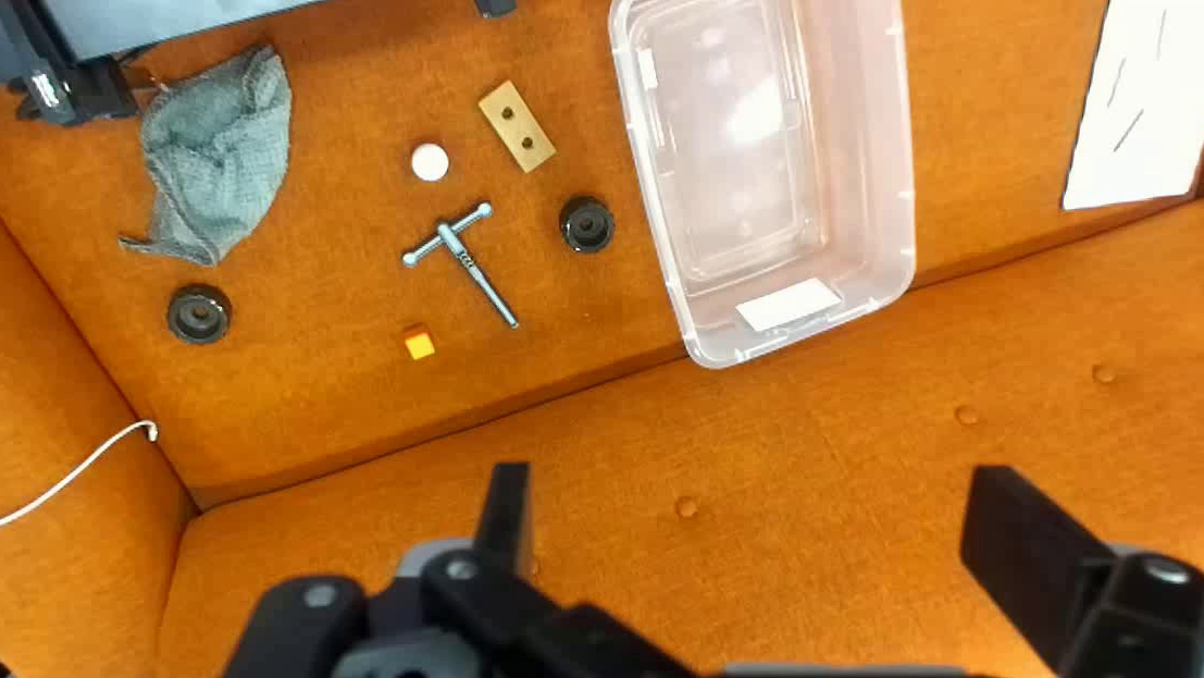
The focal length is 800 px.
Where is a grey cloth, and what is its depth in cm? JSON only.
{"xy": [215, 126], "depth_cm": 74.6}
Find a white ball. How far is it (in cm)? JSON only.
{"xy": [427, 159], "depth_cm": 80.1}
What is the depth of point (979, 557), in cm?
15.8
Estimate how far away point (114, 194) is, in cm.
77.7
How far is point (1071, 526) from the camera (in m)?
0.130
